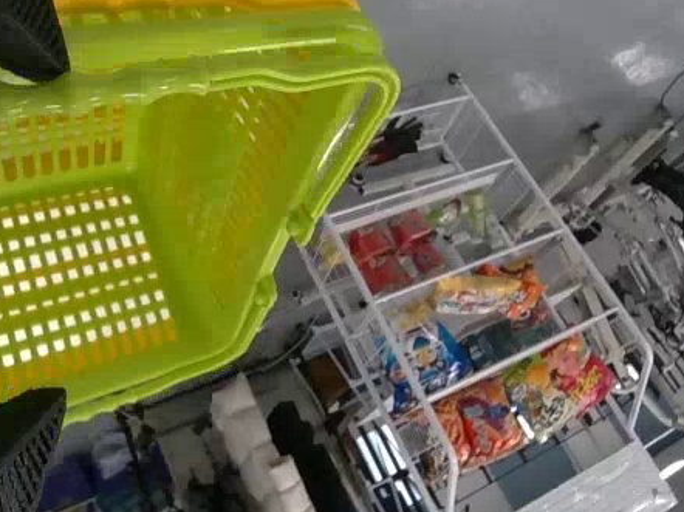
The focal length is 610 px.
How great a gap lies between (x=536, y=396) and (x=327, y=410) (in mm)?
2306

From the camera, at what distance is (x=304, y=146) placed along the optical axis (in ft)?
0.98

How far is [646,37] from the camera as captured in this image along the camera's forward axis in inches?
100.81

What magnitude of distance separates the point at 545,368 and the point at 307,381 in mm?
2439

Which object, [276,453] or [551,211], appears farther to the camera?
[276,453]

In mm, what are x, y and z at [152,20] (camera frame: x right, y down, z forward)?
(-62, -77, 192)

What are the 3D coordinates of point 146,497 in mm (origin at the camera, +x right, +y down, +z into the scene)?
(-1039, 1280, 3200)

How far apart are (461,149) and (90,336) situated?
2.22 metres

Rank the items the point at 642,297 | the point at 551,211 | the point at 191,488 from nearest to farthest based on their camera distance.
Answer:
the point at 551,211, the point at 191,488, the point at 642,297

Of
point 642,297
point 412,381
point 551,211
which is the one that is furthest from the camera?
point 642,297

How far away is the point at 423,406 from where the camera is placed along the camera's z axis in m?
1.48

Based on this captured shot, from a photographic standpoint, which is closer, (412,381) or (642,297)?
(412,381)

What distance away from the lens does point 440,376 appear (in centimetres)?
173.3

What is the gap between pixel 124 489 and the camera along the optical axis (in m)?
3.88

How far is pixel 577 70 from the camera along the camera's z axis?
99.62 inches

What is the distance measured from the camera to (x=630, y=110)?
3202 mm

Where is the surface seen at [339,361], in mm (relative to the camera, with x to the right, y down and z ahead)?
(-21, 707, 4135)

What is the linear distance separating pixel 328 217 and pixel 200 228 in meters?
1.22

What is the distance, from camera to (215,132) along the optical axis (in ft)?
1.23

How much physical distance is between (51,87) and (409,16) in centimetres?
167.7

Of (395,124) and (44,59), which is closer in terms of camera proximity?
(44,59)

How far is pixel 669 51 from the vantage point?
2794 millimetres

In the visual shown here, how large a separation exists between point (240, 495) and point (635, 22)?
3.02 metres
